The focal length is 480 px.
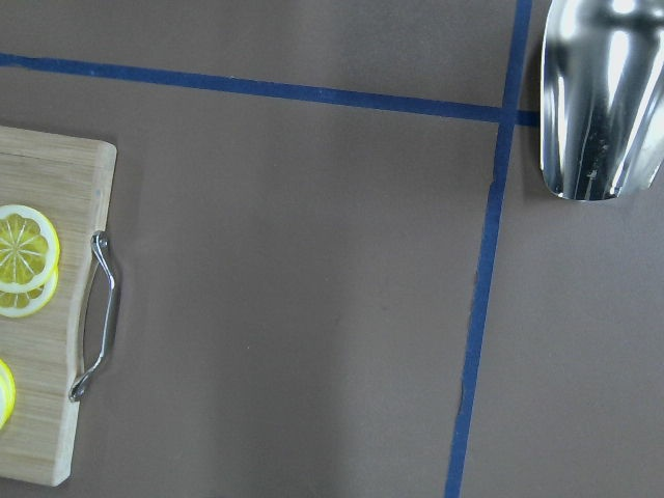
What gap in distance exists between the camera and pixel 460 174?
0.329 metres

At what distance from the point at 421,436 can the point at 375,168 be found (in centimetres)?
18.9

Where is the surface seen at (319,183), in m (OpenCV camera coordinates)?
(-0.010, -0.045, 0.335)

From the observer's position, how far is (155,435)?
1.133ft

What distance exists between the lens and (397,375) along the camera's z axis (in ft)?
1.099

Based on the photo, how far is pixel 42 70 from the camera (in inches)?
13.54

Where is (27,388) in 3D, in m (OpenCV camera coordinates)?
(-0.215, 0.100, 0.336)

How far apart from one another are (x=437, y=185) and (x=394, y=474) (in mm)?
205

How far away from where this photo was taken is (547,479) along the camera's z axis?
33.1cm

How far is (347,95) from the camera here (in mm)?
332

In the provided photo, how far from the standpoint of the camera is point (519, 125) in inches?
12.85

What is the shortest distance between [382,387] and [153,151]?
232 mm

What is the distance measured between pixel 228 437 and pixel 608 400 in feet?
0.870

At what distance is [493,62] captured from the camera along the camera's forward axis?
326 mm

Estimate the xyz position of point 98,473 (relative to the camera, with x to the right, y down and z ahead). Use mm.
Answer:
(-171, 165, 348)

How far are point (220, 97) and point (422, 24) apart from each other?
0.148m

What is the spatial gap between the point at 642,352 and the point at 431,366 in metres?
0.143

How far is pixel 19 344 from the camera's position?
0.335 metres
